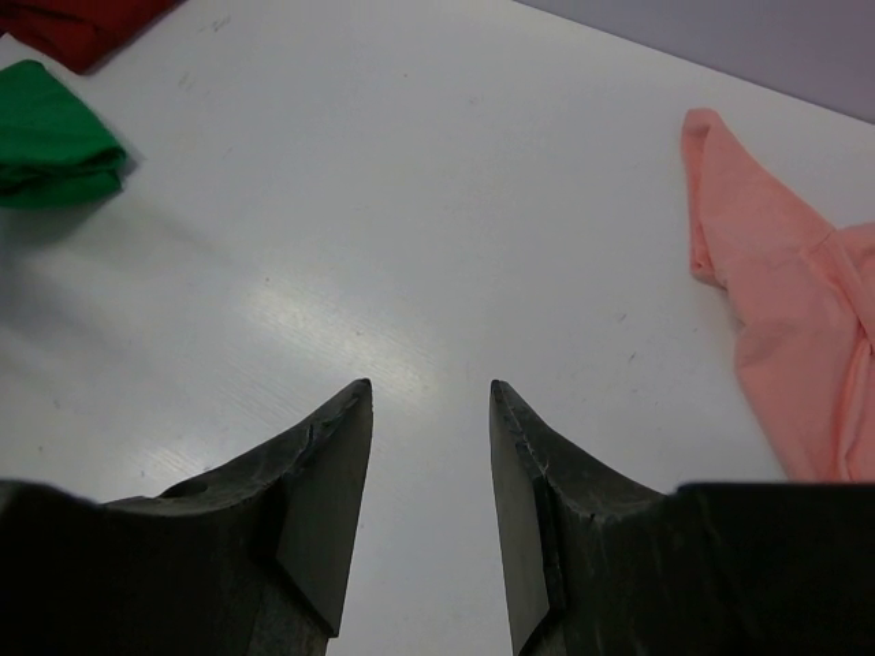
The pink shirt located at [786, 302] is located 39.8cm from the end effector's fingertips.
